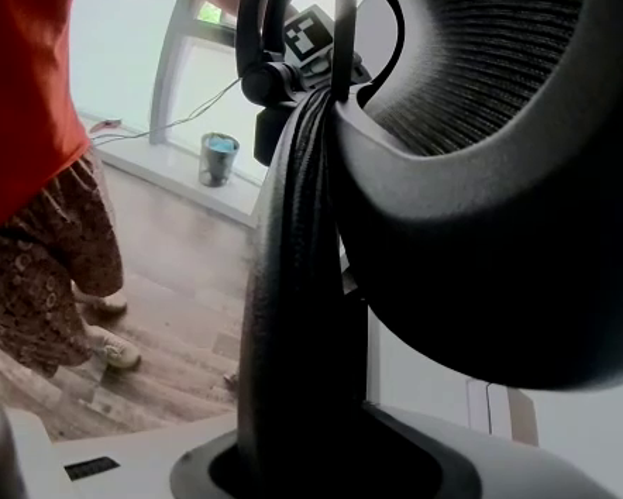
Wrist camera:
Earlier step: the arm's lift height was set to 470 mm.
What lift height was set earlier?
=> The lift height was set to 470 mm.
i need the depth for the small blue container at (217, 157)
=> Around 1.22 m.
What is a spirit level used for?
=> It is used to check whether a surface is perfectly horizontal or vertical.
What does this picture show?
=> A large black curved object with a ribbed surface fills much of the view, with a person standing on a wood-look floor near a bright window at the left.
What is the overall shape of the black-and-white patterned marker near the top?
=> Roughly square.
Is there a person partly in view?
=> Yes, on the left side.
